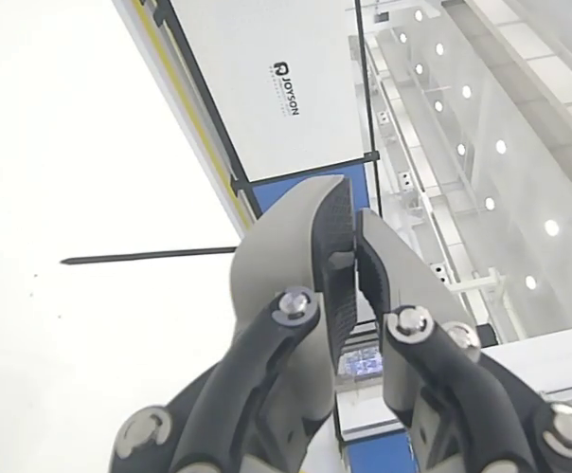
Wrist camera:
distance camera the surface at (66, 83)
Around 33.1cm.
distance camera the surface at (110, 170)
Around 36.6cm.
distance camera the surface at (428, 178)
Around 636.2cm.
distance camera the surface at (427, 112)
Around 676.2cm.
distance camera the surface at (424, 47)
Around 652.6cm.
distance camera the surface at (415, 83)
Around 688.7cm.
